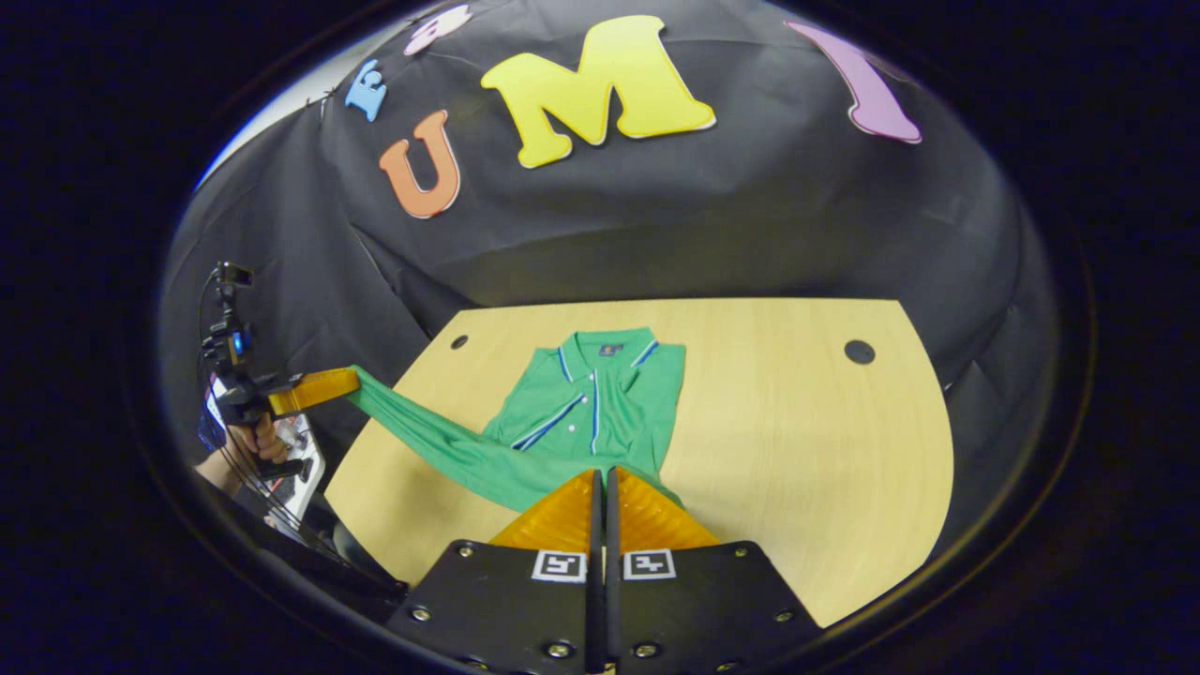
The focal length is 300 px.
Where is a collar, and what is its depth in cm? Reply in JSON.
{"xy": [581, 357], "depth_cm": 52.1}
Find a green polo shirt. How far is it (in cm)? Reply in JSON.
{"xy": [585, 418], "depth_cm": 41.9}
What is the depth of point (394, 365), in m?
0.845
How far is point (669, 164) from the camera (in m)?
0.372
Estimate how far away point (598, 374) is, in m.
0.475
